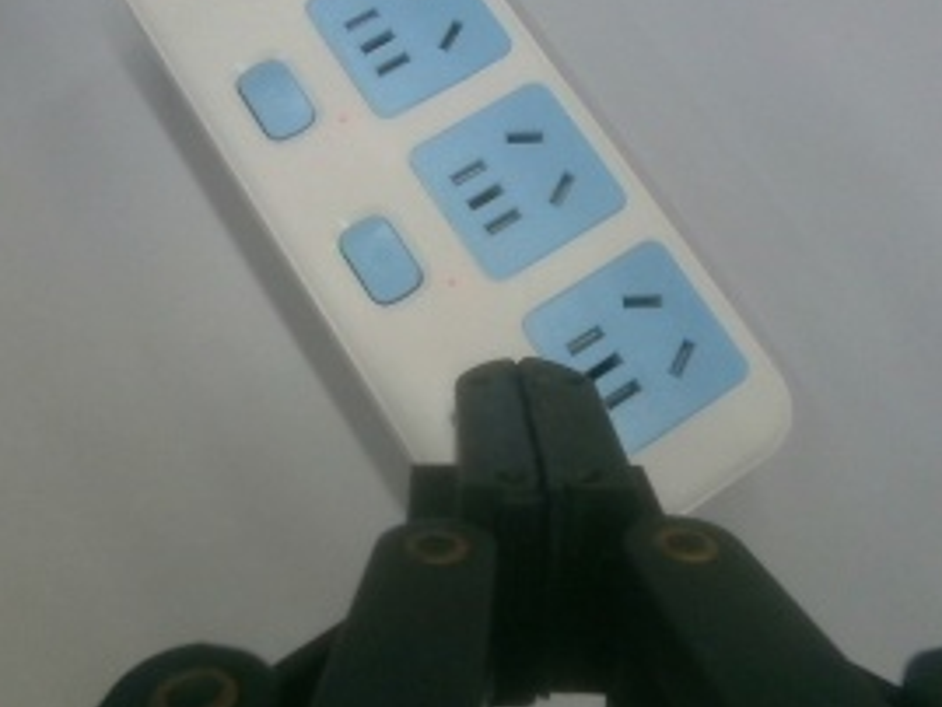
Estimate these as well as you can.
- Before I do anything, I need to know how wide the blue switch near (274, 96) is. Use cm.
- 1.2 cm
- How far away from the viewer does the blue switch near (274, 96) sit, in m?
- 0.160 m
